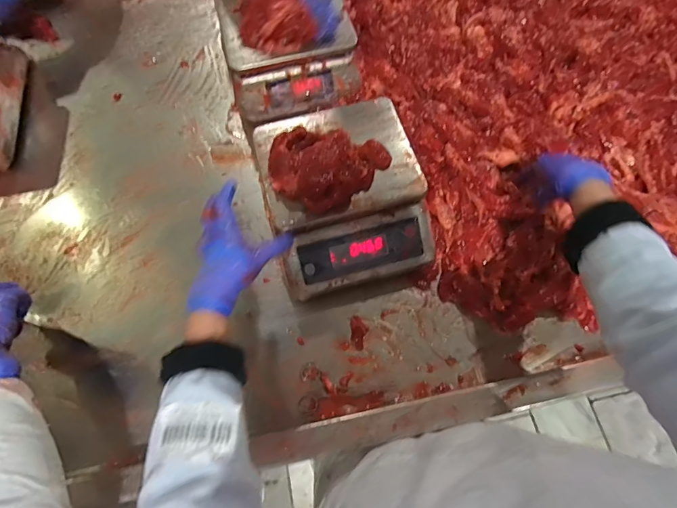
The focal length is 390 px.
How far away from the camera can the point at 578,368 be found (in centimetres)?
50.6

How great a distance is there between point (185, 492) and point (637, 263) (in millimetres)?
445

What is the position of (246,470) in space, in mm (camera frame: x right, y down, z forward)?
(-79, 185, 337)

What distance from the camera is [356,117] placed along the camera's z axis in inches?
24.42

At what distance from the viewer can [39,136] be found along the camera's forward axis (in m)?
0.751

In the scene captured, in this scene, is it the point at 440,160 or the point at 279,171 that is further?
the point at 440,160

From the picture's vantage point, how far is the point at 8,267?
64.7 cm

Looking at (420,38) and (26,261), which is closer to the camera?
(26,261)

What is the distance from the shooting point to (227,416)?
349 mm

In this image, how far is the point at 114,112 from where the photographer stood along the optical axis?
759 millimetres

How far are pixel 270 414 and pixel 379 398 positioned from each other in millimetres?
150

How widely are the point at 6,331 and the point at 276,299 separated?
0.327 metres

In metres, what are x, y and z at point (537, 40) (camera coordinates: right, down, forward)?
(0.341, -0.365, 0.674)

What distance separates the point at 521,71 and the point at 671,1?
0.276m

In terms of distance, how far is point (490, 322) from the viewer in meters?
0.583

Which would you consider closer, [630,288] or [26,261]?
[630,288]

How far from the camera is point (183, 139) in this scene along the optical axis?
0.740 metres

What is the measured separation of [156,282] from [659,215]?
30.53 inches

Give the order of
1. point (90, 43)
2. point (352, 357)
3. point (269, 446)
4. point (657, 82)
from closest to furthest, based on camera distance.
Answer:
point (269, 446)
point (352, 357)
point (657, 82)
point (90, 43)

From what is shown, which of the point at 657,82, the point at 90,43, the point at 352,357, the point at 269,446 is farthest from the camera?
the point at 90,43

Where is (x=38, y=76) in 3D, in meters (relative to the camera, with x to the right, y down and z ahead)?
(-0.607, -0.360, 0.798)

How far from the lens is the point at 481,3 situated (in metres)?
0.730

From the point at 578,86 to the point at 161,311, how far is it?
0.756 metres
